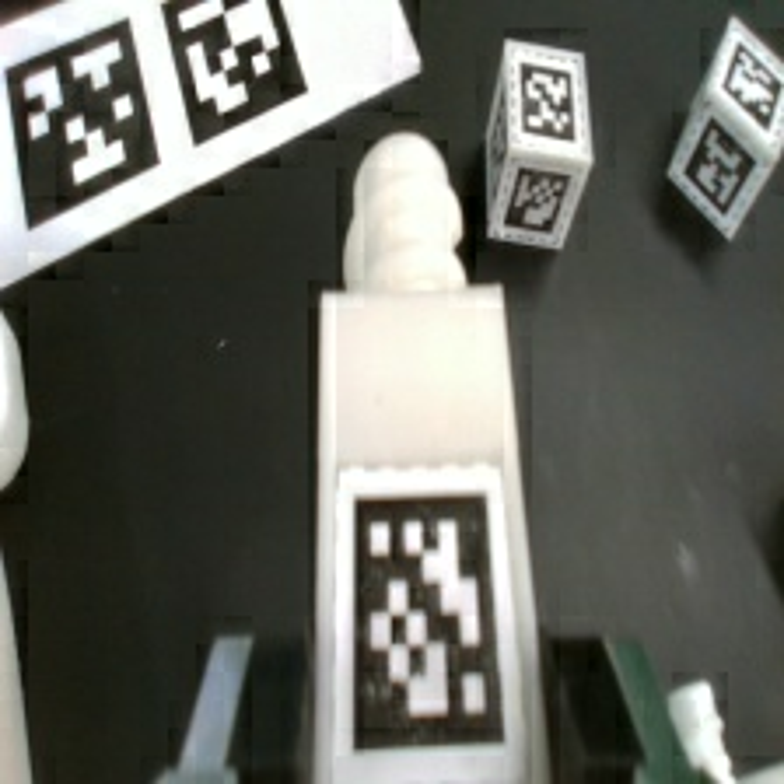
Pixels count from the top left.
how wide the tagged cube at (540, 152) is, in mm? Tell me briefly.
Side to side, the width of the tagged cube at (540, 152) is about 39 millimeters.
